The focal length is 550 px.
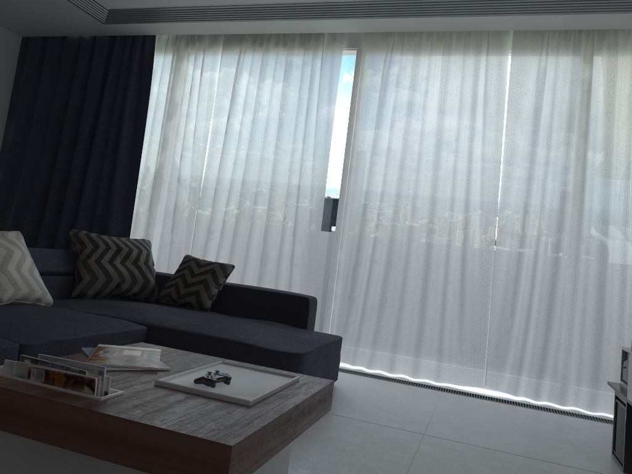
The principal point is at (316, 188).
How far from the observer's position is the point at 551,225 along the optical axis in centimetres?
374

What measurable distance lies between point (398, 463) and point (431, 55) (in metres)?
2.94

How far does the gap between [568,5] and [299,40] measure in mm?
2079

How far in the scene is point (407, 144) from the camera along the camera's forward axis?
4.07 meters

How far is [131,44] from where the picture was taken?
5033 mm

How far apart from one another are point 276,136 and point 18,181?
2644 mm

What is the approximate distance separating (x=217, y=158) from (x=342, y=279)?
151cm

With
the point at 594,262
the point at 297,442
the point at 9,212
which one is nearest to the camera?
the point at 297,442

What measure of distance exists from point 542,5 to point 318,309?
8.82ft

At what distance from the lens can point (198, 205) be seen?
4.61 meters

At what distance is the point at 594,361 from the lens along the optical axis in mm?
3482

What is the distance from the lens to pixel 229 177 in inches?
182

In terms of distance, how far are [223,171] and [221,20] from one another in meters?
1.23

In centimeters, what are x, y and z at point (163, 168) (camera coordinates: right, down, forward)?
(-134, -17, 479)

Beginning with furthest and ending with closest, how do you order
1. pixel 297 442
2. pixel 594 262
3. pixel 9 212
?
1. pixel 9 212
2. pixel 594 262
3. pixel 297 442

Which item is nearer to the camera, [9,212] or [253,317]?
[253,317]

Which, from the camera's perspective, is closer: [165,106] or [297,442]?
[297,442]

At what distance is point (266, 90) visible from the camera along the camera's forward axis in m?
4.61

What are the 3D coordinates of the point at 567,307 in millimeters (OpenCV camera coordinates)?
(1665, 786, 3609)

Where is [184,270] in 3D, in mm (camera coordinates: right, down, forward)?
(-900, 562, 3723)

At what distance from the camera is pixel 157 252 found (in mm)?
4652

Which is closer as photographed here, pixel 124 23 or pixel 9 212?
pixel 124 23

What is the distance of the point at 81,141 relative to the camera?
4.96 meters
